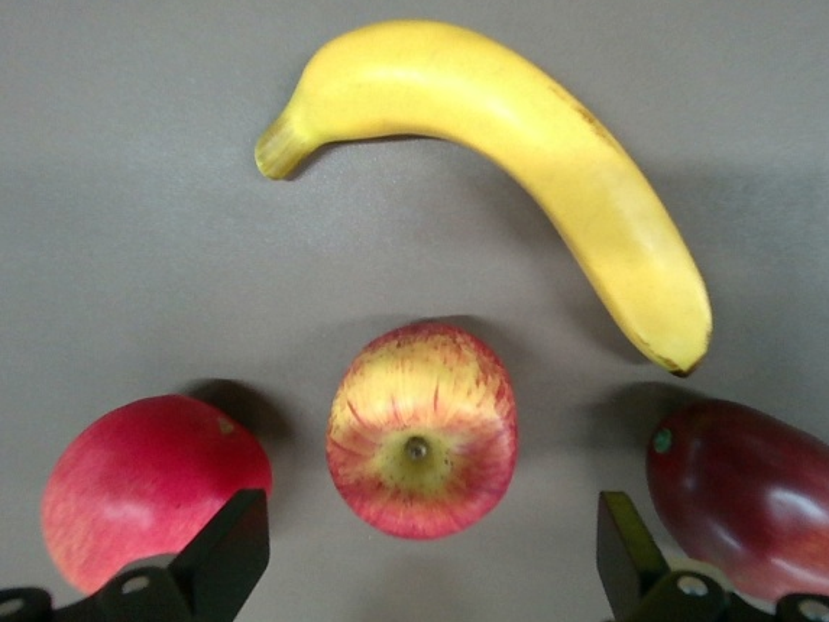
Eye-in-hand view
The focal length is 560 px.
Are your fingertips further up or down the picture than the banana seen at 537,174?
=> Down
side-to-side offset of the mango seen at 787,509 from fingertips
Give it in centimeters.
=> Right by 12.1cm
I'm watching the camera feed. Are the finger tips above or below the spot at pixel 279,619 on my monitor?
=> Above
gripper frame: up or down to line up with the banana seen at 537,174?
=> Up
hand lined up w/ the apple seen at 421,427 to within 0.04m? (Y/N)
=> Y
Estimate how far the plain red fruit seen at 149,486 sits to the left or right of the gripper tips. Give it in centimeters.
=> Left by 10.0cm
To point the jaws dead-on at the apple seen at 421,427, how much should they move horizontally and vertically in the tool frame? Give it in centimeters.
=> Left by 0.5cm and up by 2.2cm
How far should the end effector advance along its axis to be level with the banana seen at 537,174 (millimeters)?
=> 38mm
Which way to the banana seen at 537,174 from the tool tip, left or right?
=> Right
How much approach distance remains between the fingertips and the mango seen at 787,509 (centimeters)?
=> 2.7cm
